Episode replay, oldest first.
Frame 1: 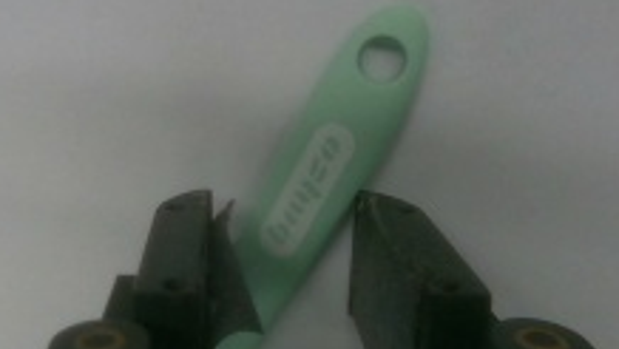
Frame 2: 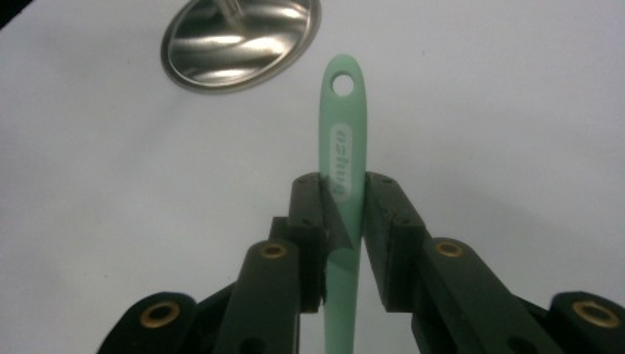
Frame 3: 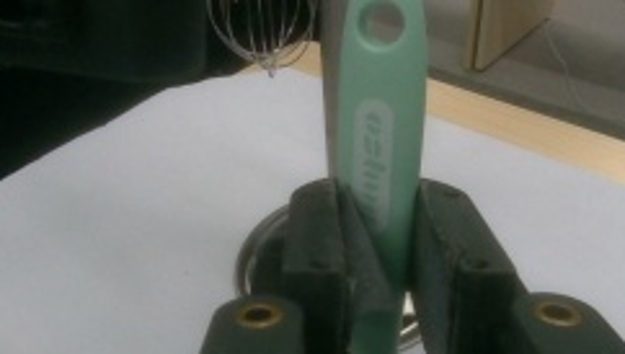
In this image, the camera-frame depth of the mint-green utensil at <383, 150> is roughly 9 centimetres.
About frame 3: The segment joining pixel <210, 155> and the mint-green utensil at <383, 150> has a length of 38 centimetres.
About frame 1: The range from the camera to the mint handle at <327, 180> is 12 centimetres.
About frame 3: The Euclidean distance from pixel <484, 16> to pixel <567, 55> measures 37 centimetres.
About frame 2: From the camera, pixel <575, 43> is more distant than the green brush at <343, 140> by 11 centimetres.
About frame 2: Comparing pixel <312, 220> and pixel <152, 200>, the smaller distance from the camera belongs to pixel <312, 220>.
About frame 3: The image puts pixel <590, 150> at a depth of 47 centimetres.
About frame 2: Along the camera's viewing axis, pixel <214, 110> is 25 centimetres out.
